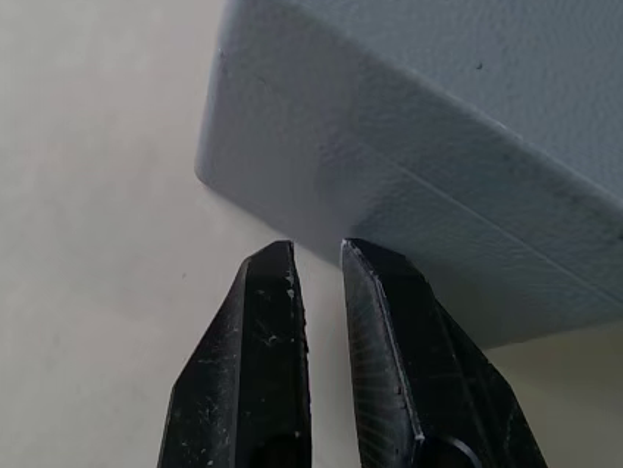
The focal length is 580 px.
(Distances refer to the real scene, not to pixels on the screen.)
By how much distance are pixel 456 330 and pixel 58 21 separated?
0.103m

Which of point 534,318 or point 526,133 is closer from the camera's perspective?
point 526,133

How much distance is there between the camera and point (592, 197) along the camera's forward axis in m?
0.066

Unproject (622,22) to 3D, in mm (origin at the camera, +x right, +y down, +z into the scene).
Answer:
(40, -27, 76)

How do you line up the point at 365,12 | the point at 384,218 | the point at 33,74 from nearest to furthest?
the point at 365,12 < the point at 384,218 < the point at 33,74

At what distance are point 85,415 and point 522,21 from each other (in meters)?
0.089

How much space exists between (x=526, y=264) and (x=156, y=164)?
2.79 inches

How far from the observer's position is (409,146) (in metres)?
0.071

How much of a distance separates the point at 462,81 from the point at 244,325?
37 mm

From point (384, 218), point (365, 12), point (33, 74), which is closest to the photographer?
point (365, 12)

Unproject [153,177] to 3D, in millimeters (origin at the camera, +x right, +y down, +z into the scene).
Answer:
(-31, -11, 113)

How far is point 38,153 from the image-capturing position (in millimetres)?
109

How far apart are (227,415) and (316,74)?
0.039 meters

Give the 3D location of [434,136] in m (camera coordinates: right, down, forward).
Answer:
(0.014, -0.011, 0.068)

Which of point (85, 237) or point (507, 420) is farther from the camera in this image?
point (85, 237)

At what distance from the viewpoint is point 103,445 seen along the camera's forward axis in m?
0.096

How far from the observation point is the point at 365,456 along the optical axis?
0.076 meters

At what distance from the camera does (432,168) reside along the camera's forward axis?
0.239 feet

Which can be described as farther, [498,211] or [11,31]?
[11,31]

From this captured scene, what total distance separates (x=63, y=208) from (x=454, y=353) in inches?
3.00

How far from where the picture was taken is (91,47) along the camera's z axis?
0.119m

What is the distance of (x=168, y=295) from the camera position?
10.6 centimetres

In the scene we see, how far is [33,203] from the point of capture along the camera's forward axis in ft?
0.345
